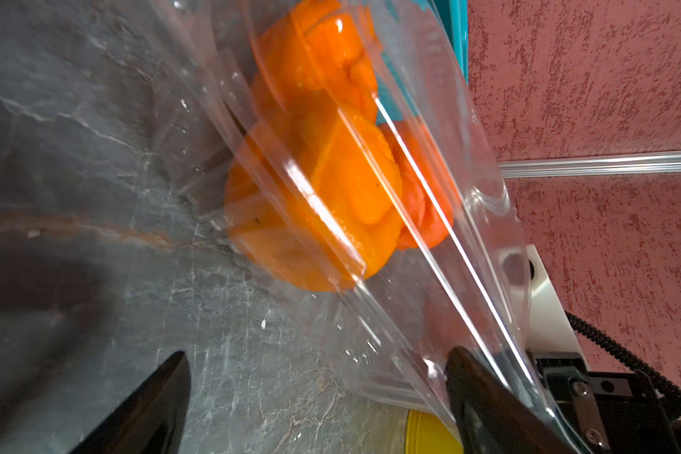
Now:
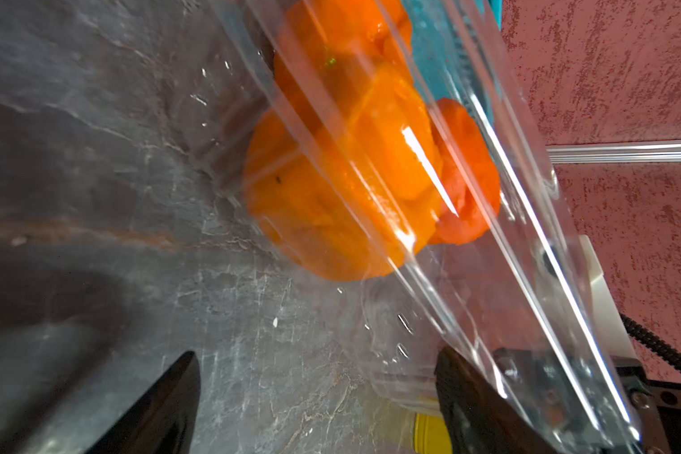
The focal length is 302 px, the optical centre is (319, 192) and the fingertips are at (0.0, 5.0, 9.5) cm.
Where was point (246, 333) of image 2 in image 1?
[236, 333]
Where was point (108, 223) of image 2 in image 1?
[111, 221]
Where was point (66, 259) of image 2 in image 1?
[74, 253]
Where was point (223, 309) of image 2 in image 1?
[214, 308]
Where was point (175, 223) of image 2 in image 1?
[171, 224]
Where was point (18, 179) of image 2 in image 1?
[35, 179]
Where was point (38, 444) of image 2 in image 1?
[44, 422]
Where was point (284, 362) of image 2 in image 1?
[272, 364]
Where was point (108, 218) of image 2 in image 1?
[111, 216]
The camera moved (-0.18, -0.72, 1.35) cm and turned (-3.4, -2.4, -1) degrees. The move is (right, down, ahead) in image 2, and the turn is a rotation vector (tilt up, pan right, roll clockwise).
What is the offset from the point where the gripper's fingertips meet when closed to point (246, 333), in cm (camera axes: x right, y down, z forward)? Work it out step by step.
Same point in image 1: (236, 333)
Lens distortion: small
Without the rotation = (236, 333) rotated by (3.4, 2.4, 1) degrees = (249, 309)
Shift in y = 309 − 333 = -24 px
Pixels from centre = 309 − 192 = 117 px
Depth = (focal length × move down − pixels from centre × move ahead) ÷ shift = (302 × (-0.72) − 117 × 1.35) ÷ (-24) = (-217.44 − 157.95) ÷ (-24) = -375.39 ÷ (-24) = 15.6 cm
Right of the camera ≈ -3.8 cm
Down from the camera ≈ 6.9 cm
Offset = (right, down, depth) − fingertips = (-3.8, 6.9, 15.6) − (0.0, 5.0, 9.5) = (-3.8, 1.9, 6.1) cm
Between the fingers? no
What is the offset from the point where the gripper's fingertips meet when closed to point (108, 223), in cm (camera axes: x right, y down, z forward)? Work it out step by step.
Same point in image 1: (111, 221)
Lens distortion: small
Without the rotation = (111, 221) rotated by (3.4, 2.4, 1) degrees = (130, 199)
Shift in y = 199 − 223 = -24 px
Pixels from centre = 199 − 192 = 7 px
Depth = (focal length × move down − pixels from centre × move ahead) ÷ shift = (302 × (-0.72) − 7 × 1.35) ÷ (-24) = (-217.44 − 9.45) ÷ (-24) = -226.89 ÷ (-24) = 9.5 cm
Right of the camera = (x − centre x) × depth ÷ focal length = (108 − 319) × 9.5 ÷ 302 = -6.6 cm
Down from the camera = (y − centre y) × depth ÷ focal length = (223 − 192) × 9.5 ÷ 302 = 1.0 cm
Offset = (right, down, depth) − fingertips = (-6.6, 1.0, 9.5) − (0.0, 5.0, 9.5) = (-6.6, -4.0, 0.0) cm
Between the fingers? no
